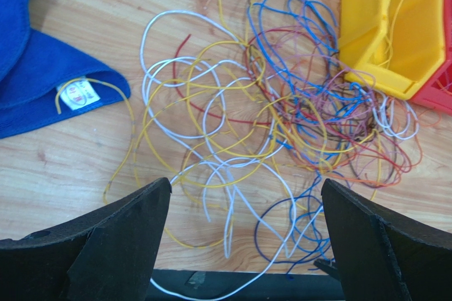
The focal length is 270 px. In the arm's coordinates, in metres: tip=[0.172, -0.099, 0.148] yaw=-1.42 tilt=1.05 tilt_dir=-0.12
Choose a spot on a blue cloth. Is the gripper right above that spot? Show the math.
Blue cloth: at (26, 62)
Spot straight below the gripper: (188, 186)
Gap right in the image ≈ -0.139 m
Gap up in the image ≈ 0.101 m
Image right, in the arm's axes = (cos(yaw), sin(yaw)) = (cos(-1.42), sin(-1.42)) = (0.150, -0.989)
Image up, in the arm's axes = (-sin(yaw), cos(yaw)) = (0.989, 0.150)
Move = gap right × image right + gap up × image up = -0.139 × (0.150, -0.989) + 0.101 × (0.989, 0.150) = (0.079, 0.153) m
Goal = tip + move = (0.172, -0.099) + (0.079, 0.153) = (0.251, 0.054) m
Distance to move = √(0.079² + 0.153²) = 0.172 m
Lined up (within 0.02 m)? 0.172 ≥ 0.02, so no
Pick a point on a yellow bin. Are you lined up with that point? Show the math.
Yellow bin: at (402, 70)
Spot straight below the gripper: (188, 186)
Gap right in the image ≈ 0.299 m
Gap up in the image ≈ 0.169 m
Image right, in the arm's axes = (cos(yaw), sin(yaw)) = (cos(-1.42), sin(-1.42)) = (0.150, -0.989)
Image up, in the arm's axes = (-sin(yaw), cos(yaw)) = (0.989, 0.150)
Move = gap right × image right + gap up × image up = 0.299 × (0.150, -0.989) + 0.169 × (0.989, 0.150) = (0.212, -0.270) m
Goal = tip + move = (0.172, -0.099) + (0.212, -0.270) = (0.384, -0.369) m
Distance to move = √(0.212² + (-0.270)²) = 0.343 m
Lined up (within 0.02 m)? 0.343 ≥ 0.02, so no
